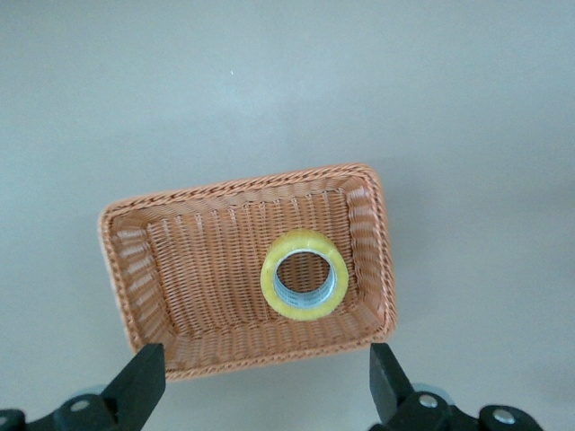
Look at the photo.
### State whether the tape appears left or right of the gripper.
Right for the tape.

### How far are the fingers' ends from the basket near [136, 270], in centimetres?
It measures 33.5 cm.

### How deep is the tape relative to the fingertips, in the gripper's pointing direction, in centimetres?
Something like 32.6 cm.

